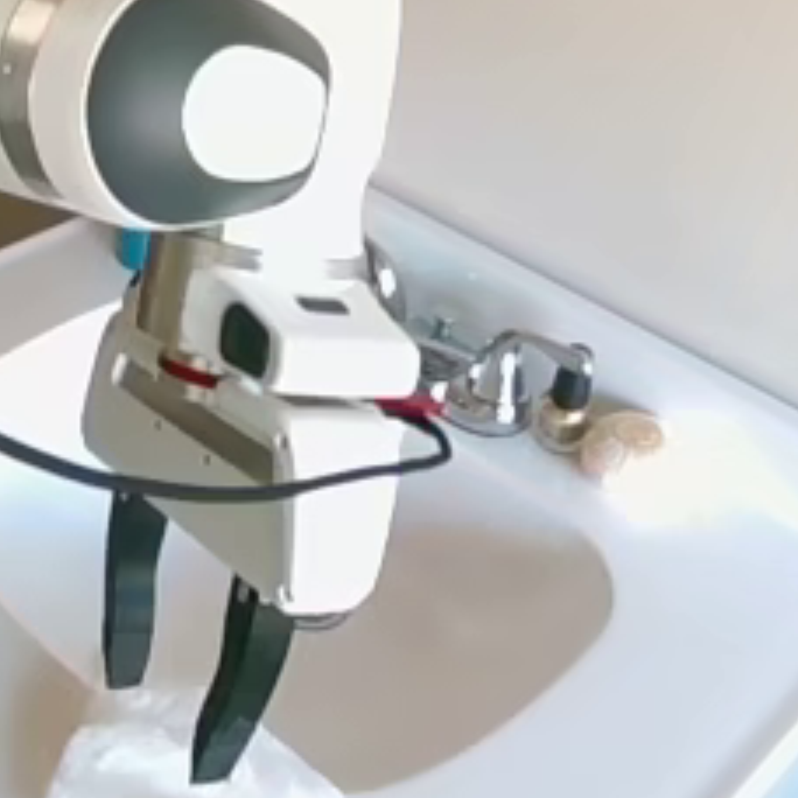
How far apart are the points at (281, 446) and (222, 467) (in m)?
0.06
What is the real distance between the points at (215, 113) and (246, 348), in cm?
9.7
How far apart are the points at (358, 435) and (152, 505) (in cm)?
15.1
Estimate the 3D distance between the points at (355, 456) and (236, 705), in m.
0.12
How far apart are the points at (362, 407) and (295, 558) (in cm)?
6.2
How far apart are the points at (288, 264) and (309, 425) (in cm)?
6.8
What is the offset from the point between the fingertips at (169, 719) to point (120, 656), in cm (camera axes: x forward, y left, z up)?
2.8, 2.4, 2.0
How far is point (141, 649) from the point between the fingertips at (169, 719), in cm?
4.2
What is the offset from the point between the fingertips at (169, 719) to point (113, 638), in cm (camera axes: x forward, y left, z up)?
2.7, 2.8, 2.8
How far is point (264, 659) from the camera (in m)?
0.54
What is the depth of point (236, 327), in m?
0.51
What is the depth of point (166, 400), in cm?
58.9
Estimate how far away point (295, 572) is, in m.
0.49
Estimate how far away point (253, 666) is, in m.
0.54
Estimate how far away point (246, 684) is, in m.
0.54
